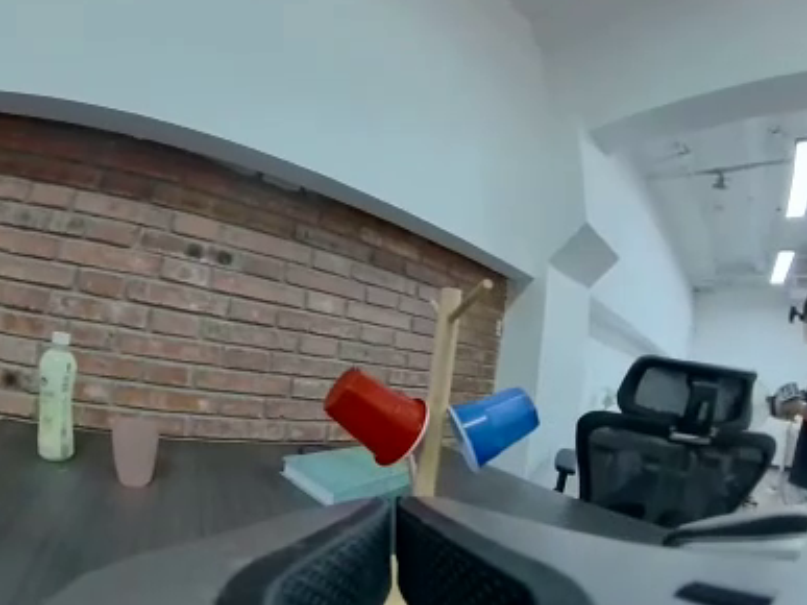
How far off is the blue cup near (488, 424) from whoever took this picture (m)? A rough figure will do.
0.28 meters.
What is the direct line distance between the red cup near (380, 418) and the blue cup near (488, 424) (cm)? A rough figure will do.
10 centimeters.
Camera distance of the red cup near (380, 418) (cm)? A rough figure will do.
26 centimeters.
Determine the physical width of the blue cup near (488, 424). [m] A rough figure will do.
0.05 meters.
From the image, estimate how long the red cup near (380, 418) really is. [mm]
89 millimeters.
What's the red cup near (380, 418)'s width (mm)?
53 millimeters.
